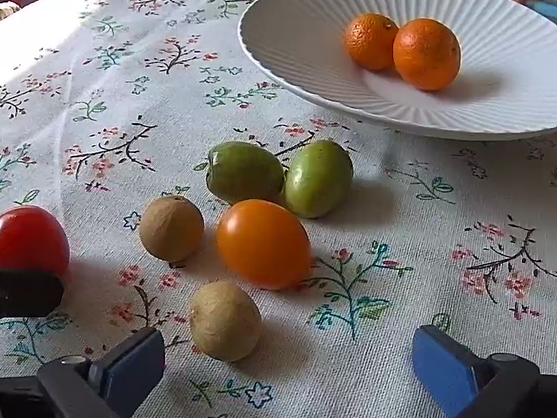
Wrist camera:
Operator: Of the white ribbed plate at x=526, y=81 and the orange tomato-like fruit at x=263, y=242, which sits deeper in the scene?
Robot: the white ribbed plate
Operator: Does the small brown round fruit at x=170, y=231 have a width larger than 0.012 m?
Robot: yes
